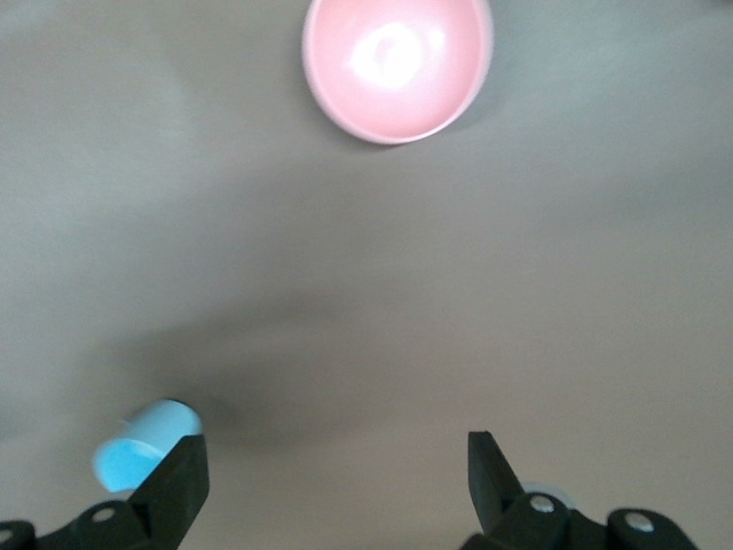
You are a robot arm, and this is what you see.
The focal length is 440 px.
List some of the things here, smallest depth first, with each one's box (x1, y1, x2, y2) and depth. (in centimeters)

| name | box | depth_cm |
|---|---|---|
| pink bowl | [302, 0, 492, 144] | 36.8 |
| blue plastic cup | [93, 400, 202, 493] | 41.9 |

